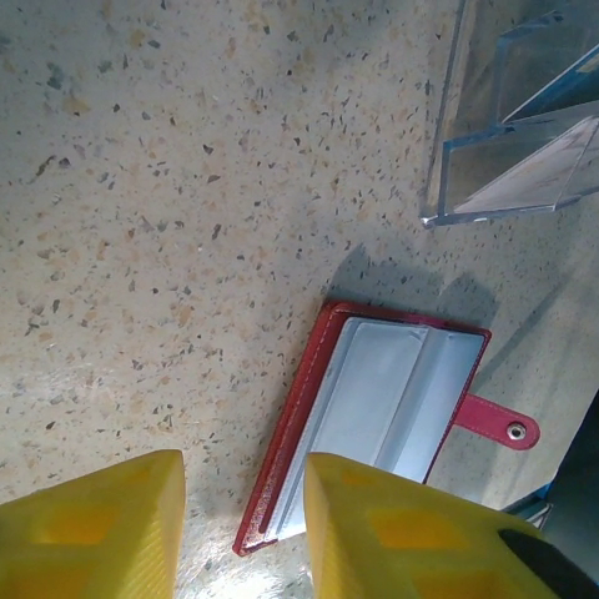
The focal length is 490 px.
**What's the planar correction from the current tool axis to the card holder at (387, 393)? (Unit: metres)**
Right by 0.060 m, down by 0.055 m

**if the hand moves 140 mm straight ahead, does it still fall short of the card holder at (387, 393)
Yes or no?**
No

